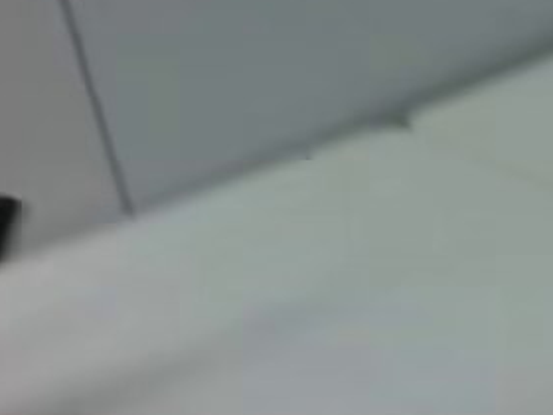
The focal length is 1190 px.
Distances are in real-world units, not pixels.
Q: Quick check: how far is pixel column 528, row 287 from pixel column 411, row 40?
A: They're about 30 cm apart.
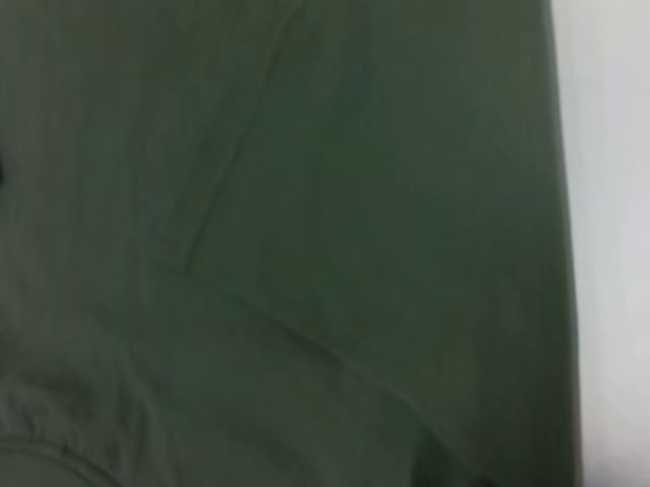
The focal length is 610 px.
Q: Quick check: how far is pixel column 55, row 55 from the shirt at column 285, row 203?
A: They're about 19 cm apart.
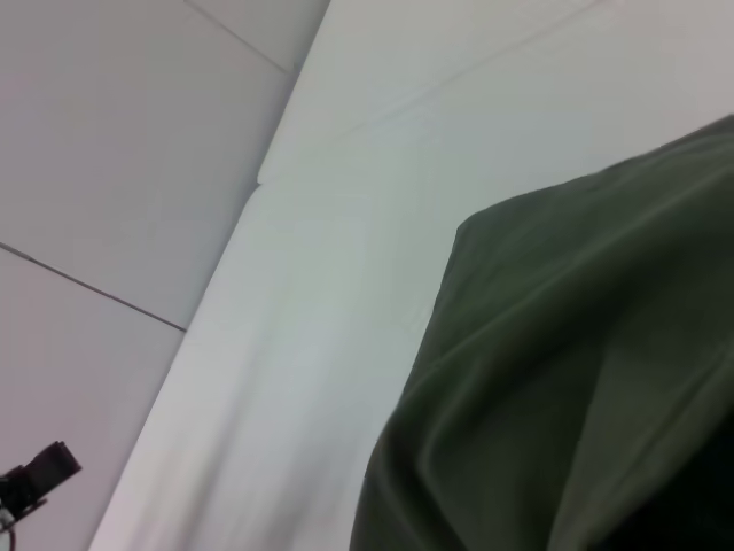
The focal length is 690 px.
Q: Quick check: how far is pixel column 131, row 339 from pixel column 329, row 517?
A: They're about 48 cm apart.
